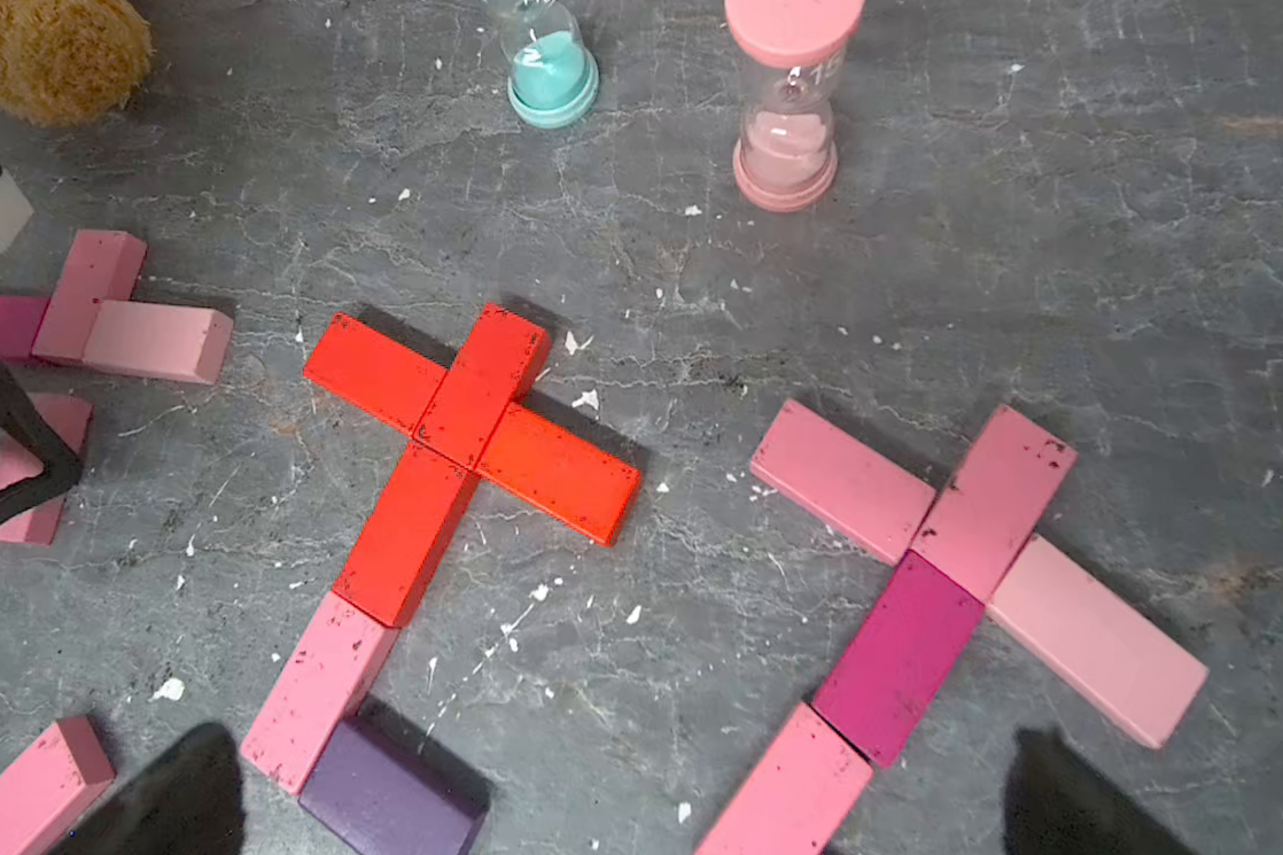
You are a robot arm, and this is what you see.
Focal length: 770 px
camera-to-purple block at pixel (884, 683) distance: 254 mm.
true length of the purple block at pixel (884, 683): 60 mm.
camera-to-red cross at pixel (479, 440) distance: 302 mm.
